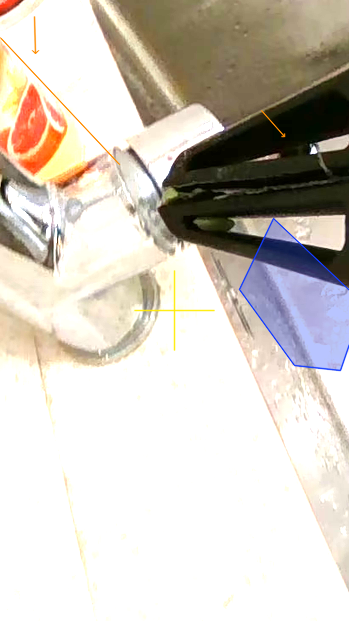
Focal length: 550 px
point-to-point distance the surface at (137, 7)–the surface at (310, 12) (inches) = 6.1
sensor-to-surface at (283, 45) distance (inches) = 18.1
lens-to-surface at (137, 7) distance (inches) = 15.3
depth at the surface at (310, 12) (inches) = 17.2
